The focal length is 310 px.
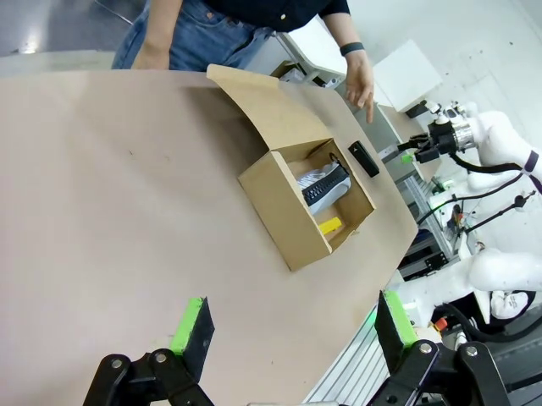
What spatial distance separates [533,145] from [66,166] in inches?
140.82

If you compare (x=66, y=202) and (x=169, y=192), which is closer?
(x=66, y=202)

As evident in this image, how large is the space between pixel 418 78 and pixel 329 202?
6.575 feet

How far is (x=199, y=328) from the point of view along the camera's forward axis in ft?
0.392

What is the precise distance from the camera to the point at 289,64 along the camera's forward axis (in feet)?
8.193

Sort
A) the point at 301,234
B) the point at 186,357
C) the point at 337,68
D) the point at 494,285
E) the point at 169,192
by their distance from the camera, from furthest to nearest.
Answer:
1. the point at 337,68
2. the point at 494,285
3. the point at 301,234
4. the point at 169,192
5. the point at 186,357

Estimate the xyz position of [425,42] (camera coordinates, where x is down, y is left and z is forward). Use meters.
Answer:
(-1.755, -1.643, 2.654)

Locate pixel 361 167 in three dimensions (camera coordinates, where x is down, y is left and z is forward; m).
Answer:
(-0.117, -0.267, 0.881)

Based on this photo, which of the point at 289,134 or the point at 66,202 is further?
the point at 289,134

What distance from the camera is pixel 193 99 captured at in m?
0.522

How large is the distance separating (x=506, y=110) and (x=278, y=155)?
125.44 inches

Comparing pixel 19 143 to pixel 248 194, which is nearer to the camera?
pixel 19 143

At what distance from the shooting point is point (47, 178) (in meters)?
0.291

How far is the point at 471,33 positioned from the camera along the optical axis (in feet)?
7.616

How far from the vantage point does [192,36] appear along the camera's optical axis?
58.6 cm

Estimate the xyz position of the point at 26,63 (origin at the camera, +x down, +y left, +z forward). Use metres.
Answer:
(-0.721, 1.219, 1.054)

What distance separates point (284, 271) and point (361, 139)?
0.667 m

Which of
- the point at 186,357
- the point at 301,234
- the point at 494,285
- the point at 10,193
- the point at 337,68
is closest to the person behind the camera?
the point at 186,357

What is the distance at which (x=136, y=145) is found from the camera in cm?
40.1

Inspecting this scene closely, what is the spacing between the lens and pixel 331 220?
634mm

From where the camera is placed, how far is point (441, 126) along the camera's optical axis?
0.719m

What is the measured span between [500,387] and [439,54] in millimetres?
3497

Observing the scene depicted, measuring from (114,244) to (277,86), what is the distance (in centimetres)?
49.9
